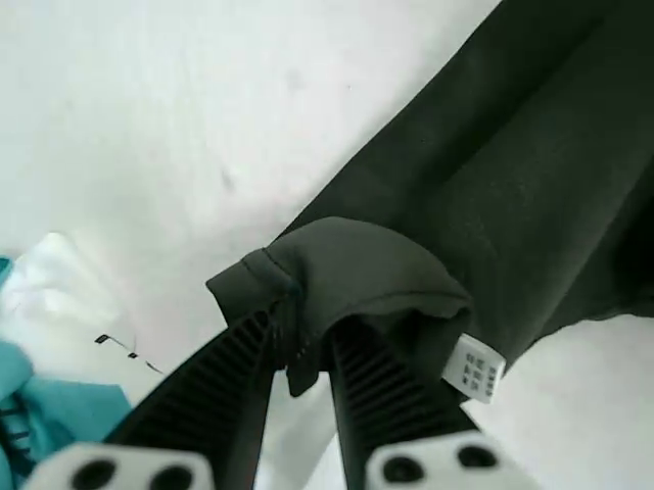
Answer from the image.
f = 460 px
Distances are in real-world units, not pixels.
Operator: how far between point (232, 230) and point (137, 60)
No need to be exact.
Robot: 93 mm
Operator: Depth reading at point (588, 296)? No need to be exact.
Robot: 147 mm
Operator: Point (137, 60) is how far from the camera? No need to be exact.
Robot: 213 mm
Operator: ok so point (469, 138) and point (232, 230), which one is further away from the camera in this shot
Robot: point (232, 230)
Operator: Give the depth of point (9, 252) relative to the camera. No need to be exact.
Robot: 226 mm
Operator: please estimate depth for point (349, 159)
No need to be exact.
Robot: 182 mm
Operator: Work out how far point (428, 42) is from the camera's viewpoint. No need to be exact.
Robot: 177 mm
